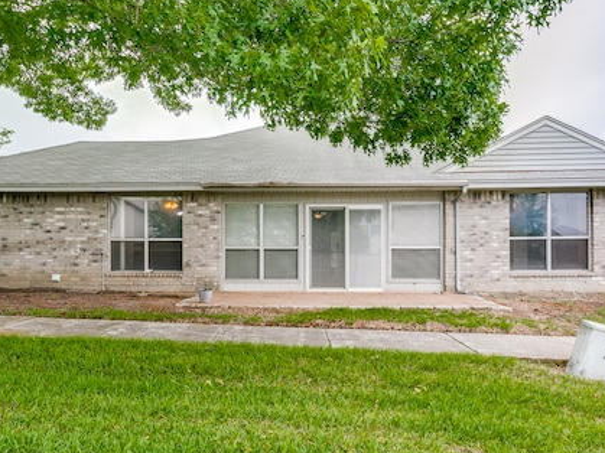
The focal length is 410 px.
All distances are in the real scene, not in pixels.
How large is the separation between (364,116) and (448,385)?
4.51m

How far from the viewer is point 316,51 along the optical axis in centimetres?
443

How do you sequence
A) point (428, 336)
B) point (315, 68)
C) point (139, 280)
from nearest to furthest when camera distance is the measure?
point (315, 68) < point (428, 336) < point (139, 280)

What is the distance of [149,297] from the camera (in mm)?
9595

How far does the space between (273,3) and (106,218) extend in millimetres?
7871

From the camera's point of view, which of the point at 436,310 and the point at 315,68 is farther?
the point at 436,310

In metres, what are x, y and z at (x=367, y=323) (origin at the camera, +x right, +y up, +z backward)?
(1.13, -1.74, -7.16)

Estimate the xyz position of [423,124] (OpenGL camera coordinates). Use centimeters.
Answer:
(178, 149, -631)

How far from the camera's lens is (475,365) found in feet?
16.4

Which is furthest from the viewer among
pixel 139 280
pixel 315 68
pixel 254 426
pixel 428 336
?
pixel 139 280

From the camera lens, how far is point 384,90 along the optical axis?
6.10 meters

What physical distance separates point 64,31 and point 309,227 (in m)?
6.65

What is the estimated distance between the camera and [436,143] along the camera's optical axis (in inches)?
264

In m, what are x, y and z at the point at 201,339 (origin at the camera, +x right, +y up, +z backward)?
(-1.49, -1.68, -5.77)

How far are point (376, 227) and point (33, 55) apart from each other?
8662 millimetres

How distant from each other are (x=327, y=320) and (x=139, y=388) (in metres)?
4.07

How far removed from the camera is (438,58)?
578 centimetres

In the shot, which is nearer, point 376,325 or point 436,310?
point 376,325

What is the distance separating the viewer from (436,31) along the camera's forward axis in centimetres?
572

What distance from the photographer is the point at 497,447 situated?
2945mm

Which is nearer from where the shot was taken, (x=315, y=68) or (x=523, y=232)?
(x=315, y=68)

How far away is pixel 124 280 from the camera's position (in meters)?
10.4

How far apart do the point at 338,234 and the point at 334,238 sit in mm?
161
